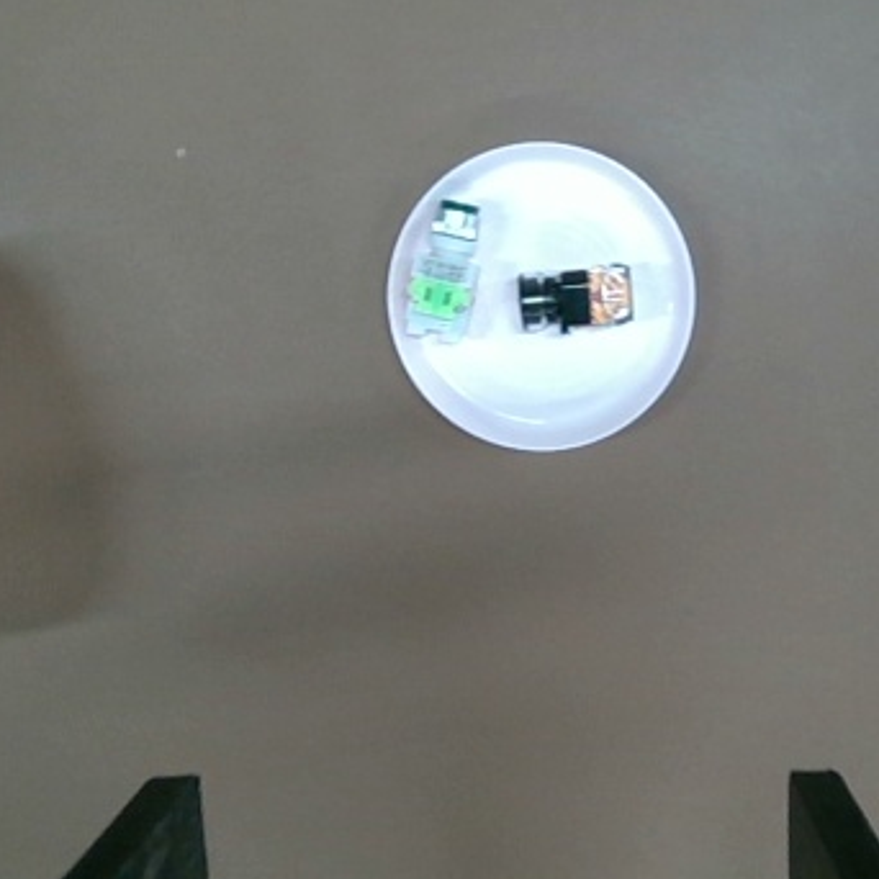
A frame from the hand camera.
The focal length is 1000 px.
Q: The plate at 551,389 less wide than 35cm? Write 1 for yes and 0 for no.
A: 1
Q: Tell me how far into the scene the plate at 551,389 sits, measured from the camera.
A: 61.8cm
